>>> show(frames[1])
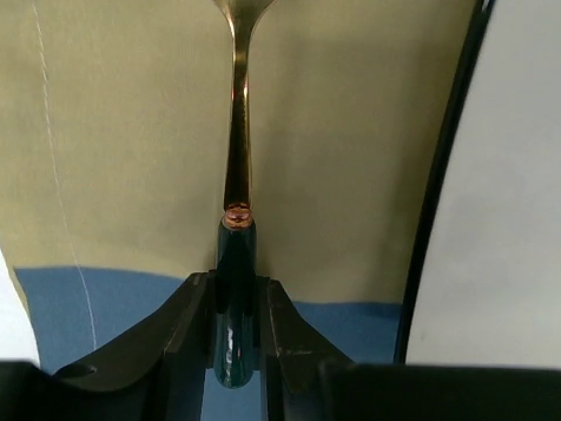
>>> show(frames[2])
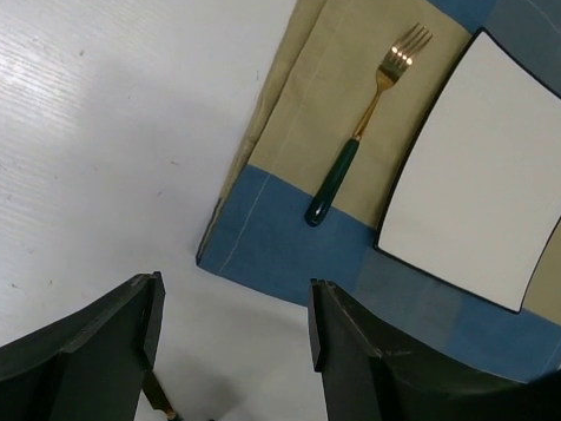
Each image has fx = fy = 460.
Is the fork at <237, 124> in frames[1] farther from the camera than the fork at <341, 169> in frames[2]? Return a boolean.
False

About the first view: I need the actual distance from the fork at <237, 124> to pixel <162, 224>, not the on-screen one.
Around 5.0 centimeters.

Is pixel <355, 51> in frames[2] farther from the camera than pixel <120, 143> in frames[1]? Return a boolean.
True

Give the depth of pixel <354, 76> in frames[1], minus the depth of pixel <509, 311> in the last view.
-38.7 centimeters.

